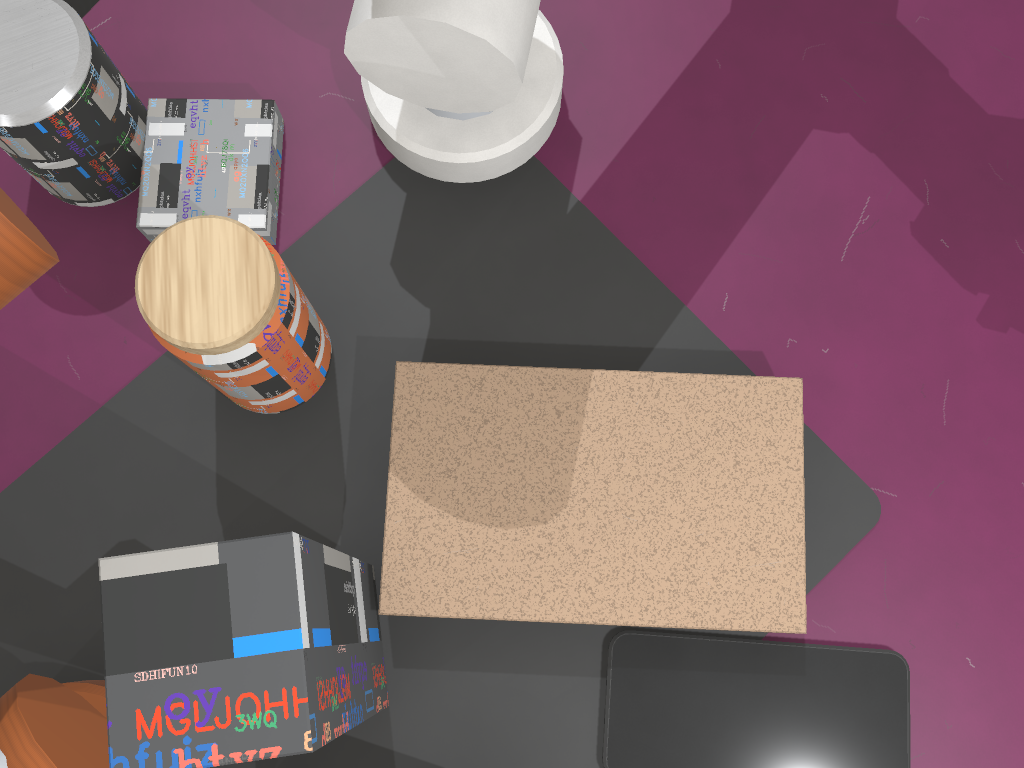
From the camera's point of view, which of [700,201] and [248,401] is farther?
[700,201]

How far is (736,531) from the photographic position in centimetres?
53.8

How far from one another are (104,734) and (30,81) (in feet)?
1.02

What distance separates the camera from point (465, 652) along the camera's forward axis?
56.5 centimetres

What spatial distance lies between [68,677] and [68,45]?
12.63 inches

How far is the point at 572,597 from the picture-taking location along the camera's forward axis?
532mm

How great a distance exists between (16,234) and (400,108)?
27.7cm

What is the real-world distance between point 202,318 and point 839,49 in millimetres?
411

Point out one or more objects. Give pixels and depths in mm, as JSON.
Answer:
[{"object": "jar", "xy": [233, 313], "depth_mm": 462}]

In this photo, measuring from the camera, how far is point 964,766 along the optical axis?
1.812ft

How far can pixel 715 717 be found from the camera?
0.55m

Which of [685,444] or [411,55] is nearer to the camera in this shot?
[411,55]

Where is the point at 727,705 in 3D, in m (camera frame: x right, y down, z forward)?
(0.110, 0.164, 0.550)

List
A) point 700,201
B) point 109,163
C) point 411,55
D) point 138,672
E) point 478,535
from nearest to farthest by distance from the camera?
point 138,672 < point 411,55 < point 478,535 < point 109,163 < point 700,201

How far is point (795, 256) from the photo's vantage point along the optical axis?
61.3 cm

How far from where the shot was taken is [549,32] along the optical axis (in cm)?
60.5

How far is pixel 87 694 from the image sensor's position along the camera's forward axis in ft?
1.73

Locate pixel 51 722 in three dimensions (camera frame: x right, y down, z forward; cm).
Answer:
(-19.4, 14.3, 45.4)
